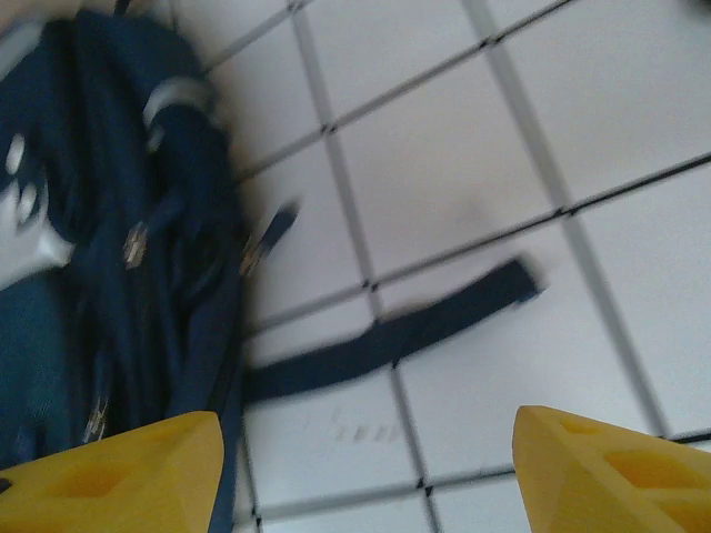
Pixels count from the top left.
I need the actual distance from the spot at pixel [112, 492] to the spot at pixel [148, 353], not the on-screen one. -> approx. 17 centimetres
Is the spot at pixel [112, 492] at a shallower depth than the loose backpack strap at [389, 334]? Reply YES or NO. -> YES
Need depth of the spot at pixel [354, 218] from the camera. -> approx. 24 centimetres
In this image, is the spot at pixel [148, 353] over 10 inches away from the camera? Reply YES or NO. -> NO
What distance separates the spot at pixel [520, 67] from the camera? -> approx. 22 centimetres
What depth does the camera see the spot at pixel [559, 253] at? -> approx. 19 centimetres
